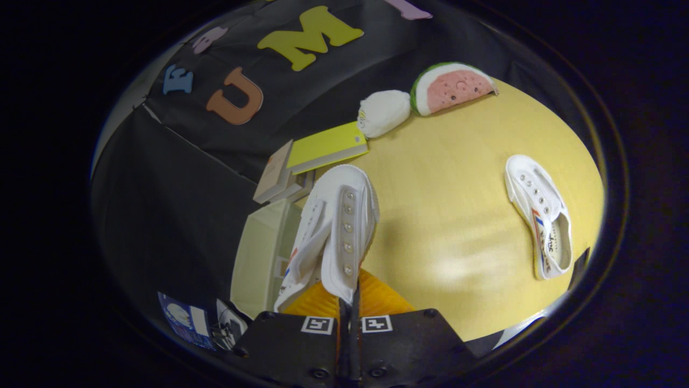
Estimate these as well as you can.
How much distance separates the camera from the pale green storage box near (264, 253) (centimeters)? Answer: Roughly 40.6 centimeters
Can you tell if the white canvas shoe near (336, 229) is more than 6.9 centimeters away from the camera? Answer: Yep
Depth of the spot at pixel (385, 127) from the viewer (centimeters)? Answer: Roughly 47.0 centimeters
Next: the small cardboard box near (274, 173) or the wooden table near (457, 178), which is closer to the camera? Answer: The wooden table
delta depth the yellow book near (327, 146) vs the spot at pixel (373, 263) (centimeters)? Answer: Roughly 21.6 centimeters
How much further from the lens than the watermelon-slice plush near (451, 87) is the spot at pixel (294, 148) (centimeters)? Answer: Roughly 28.7 centimeters
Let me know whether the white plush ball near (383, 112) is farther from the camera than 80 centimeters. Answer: Nope
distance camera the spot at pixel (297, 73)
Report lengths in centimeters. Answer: Roughly 51.5 centimeters
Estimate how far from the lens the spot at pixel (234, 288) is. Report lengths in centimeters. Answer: Roughly 29.4 centimeters
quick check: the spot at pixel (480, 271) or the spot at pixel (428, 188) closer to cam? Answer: The spot at pixel (480, 271)
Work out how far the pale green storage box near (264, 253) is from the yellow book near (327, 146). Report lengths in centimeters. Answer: Roughly 41.7 centimeters
